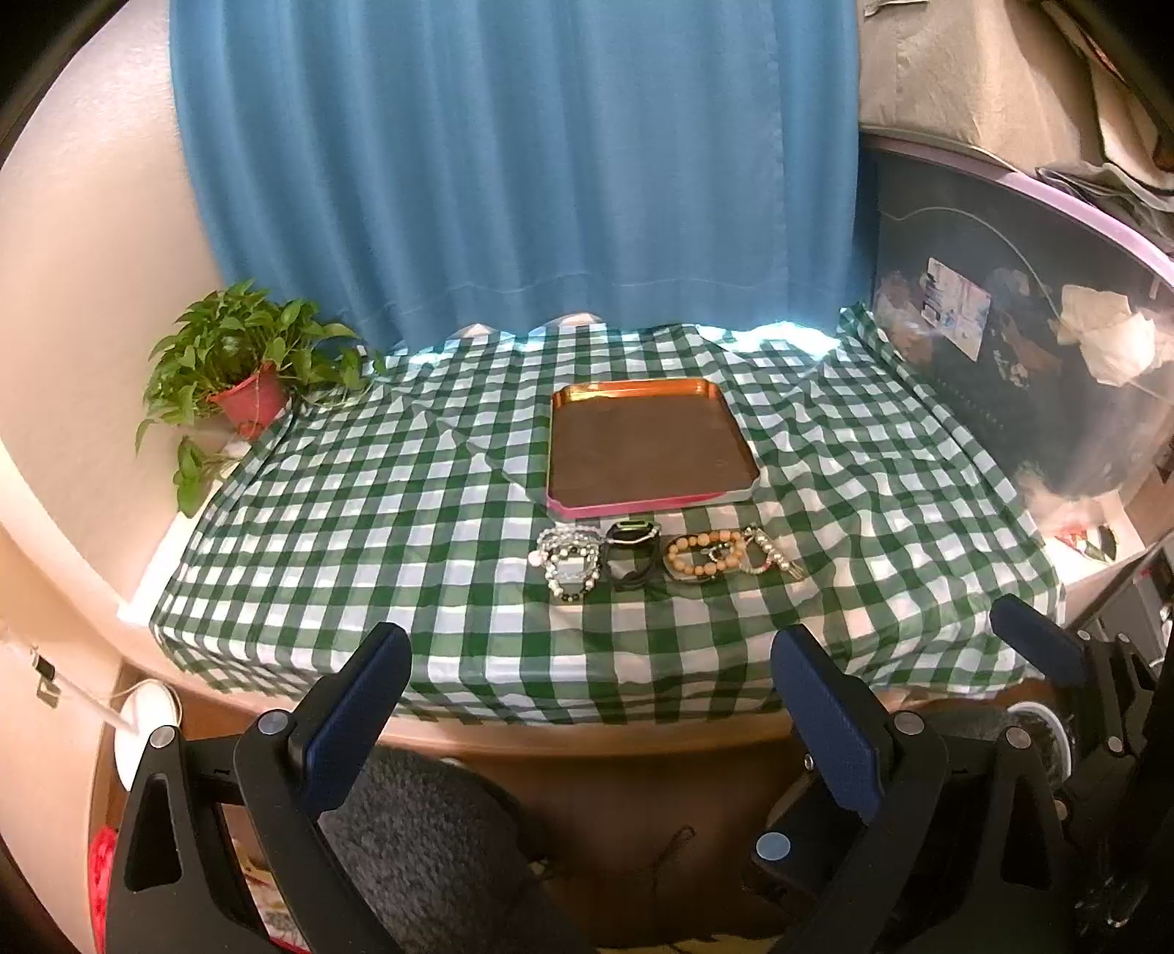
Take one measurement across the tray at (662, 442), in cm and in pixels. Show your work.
Physical span: about 25.9 cm
Edge pixels: (550, 453), (743, 437)
Span in pixels = sqrt((743 - 550)^2 + (453 - 437)^2) = 194 px
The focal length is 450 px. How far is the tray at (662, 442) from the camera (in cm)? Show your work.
Distance from the camera = focal length * physical span / span in pixels = 450 * 25.9 / 194 = 60.1 cm
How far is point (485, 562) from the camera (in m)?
0.470
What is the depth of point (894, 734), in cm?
7.8
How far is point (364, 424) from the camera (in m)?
0.686
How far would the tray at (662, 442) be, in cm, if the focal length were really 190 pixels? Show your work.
Distance from the camera = focal length * physical span / span in pixels = 190 * 25.9 / 194 = 25.4 cm
